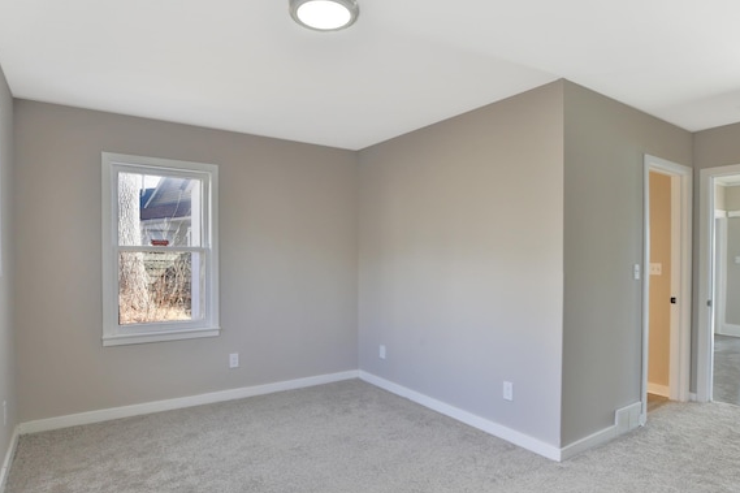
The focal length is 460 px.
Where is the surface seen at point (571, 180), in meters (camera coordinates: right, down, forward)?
(1.29, -0.42, 2.94)

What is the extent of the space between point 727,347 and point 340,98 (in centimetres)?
638

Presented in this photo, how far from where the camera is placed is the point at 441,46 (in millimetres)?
2470

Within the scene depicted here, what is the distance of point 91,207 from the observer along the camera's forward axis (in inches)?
141

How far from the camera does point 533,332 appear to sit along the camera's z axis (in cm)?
305

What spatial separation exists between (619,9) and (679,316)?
3.04 metres

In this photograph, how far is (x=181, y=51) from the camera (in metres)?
2.58

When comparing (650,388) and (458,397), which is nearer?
(458,397)

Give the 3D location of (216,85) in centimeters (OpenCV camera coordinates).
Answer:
(-101, -106, 307)

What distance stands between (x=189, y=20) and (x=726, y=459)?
400 centimetres

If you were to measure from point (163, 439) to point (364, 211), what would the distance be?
2.72 meters

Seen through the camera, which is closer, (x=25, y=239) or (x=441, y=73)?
(x=441, y=73)

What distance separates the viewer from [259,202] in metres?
4.33

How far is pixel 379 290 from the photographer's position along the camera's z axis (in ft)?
15.1

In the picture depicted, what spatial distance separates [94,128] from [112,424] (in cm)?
226

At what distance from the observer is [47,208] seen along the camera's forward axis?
3.43 m

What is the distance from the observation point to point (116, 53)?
263cm

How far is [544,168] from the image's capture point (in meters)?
3.01

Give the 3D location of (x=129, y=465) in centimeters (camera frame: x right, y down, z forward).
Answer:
(-148, 134, 283)

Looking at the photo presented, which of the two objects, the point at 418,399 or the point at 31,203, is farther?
the point at 418,399

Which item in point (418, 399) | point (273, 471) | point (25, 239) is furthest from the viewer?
point (418, 399)

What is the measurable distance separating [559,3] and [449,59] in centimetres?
70

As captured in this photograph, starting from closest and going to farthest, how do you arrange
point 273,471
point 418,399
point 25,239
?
point 273,471 → point 25,239 → point 418,399
